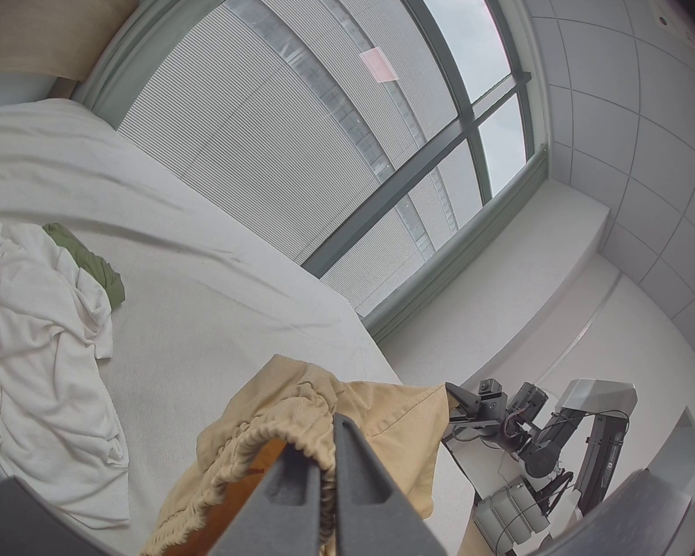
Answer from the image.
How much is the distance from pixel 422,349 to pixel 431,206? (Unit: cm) About 121.9 cm, straight-line.
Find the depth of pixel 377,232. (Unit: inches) Pixel 377,232 sits about 62.1 in away.
